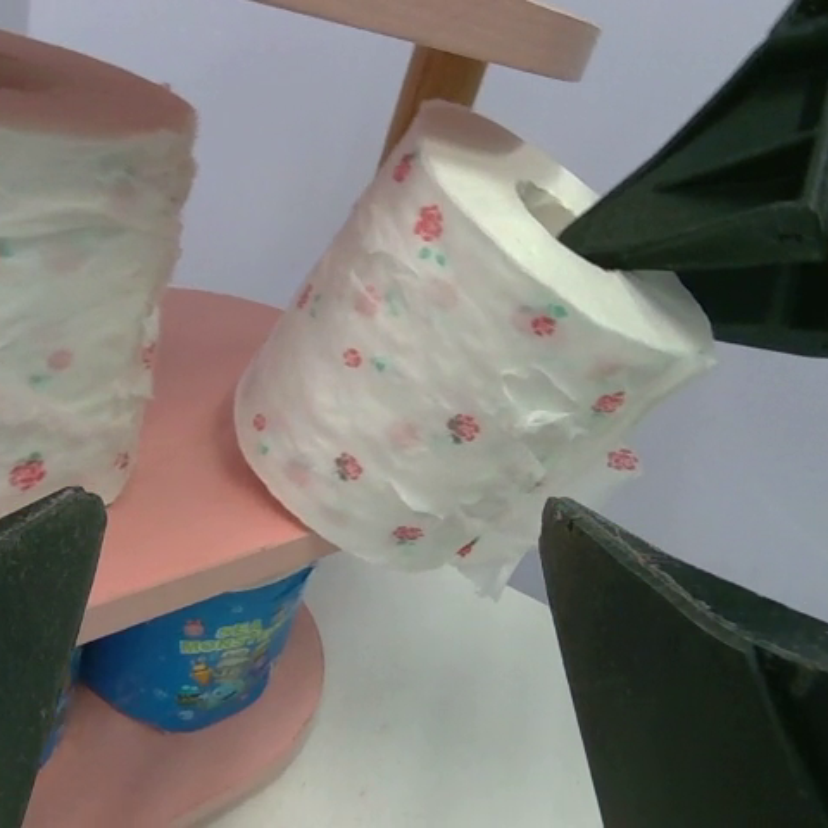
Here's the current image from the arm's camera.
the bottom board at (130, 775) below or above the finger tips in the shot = below
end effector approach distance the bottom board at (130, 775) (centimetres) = 0.6
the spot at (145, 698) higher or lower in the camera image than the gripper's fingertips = lower
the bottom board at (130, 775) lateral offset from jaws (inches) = left: 3.6
